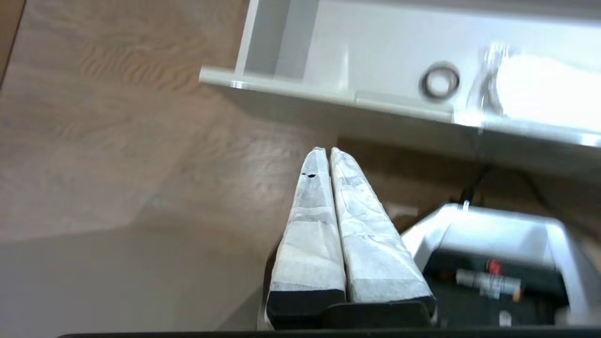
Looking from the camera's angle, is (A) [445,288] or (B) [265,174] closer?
(A) [445,288]

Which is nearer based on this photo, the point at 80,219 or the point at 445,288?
the point at 445,288

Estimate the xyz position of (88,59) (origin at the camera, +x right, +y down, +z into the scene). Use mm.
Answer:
(-869, -464, 1231)

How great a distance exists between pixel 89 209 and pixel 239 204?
2.028 ft

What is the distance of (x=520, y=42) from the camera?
1.834 ft

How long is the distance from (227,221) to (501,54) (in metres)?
0.889

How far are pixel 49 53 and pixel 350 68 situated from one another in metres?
1.376

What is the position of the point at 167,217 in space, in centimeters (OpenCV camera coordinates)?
(-48.5, 16.0, 110.1)

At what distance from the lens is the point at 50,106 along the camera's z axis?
1251 millimetres

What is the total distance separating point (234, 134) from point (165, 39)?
48.0 cm

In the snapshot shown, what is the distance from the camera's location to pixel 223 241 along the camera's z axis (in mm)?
1050

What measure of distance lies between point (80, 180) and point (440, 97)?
1303 mm

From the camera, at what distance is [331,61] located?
24.45 inches

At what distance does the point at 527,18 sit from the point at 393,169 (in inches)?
20.28

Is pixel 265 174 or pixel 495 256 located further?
pixel 265 174

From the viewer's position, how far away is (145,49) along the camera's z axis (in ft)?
3.867

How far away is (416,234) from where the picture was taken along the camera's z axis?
710 millimetres

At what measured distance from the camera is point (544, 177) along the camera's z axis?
2.857 feet

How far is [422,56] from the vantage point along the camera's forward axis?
1.934 ft

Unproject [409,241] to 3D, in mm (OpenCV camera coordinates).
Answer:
(252, 159, 709)

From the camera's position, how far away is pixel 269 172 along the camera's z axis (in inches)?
40.92
